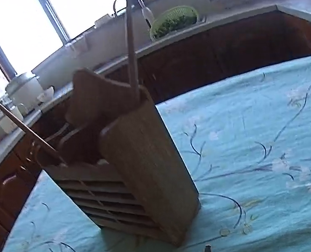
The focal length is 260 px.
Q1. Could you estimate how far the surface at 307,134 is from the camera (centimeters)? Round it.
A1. 29 centimeters

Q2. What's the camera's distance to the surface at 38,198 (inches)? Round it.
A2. 21 inches

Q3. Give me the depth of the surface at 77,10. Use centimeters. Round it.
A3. 193 centimeters

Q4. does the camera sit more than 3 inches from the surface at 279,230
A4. yes

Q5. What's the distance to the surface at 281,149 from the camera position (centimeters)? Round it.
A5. 29 centimeters

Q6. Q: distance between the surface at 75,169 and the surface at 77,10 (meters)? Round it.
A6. 2.06 meters

